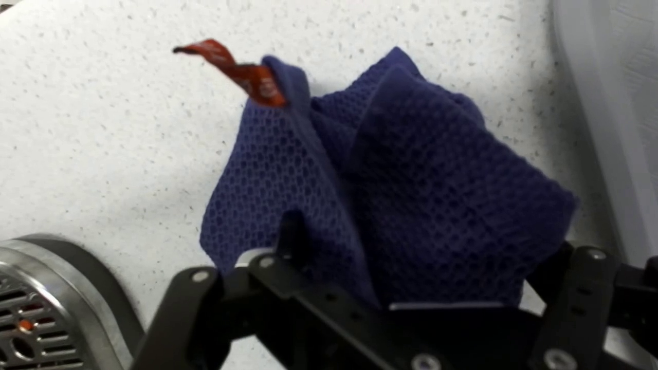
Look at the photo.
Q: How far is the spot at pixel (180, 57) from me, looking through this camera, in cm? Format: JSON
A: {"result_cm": 19.6}
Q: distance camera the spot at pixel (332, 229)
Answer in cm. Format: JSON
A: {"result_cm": 13.7}
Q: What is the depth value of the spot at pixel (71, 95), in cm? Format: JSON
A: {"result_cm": 22.2}
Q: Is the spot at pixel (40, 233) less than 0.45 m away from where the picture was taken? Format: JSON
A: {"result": true}
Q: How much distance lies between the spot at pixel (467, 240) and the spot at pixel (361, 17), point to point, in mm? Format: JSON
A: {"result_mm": 107}
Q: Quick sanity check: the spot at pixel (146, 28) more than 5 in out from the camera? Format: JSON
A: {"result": true}
